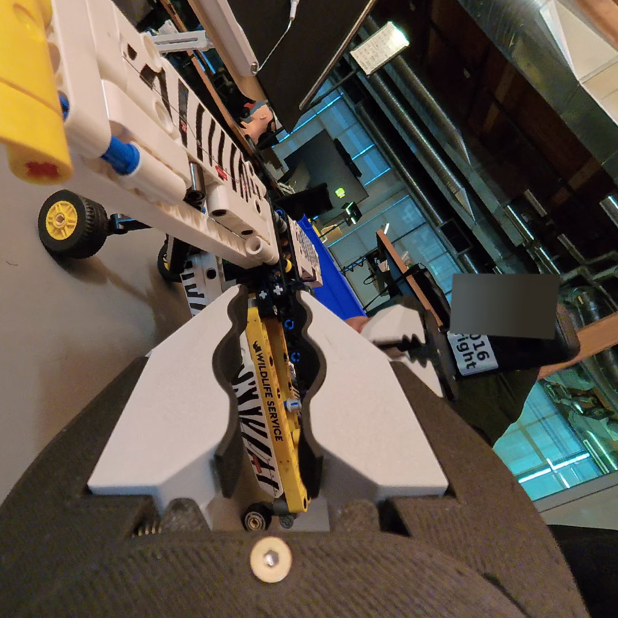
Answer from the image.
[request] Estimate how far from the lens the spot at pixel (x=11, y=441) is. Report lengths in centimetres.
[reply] 9.5 centimetres.
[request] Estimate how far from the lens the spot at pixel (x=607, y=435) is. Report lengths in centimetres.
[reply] 477.9 centimetres.
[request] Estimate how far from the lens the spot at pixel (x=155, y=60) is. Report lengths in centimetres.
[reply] 8.6 centimetres.
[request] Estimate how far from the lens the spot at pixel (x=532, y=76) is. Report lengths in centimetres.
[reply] 269.4 centimetres.
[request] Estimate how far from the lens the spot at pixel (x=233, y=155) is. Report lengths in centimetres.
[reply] 12.5 centimetres.
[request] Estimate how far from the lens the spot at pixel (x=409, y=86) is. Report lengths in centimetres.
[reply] 514.0 centimetres.
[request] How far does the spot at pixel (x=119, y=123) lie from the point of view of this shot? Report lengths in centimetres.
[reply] 6.7 centimetres.
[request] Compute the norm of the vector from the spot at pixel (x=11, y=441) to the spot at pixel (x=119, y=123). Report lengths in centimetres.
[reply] 9.8 centimetres.
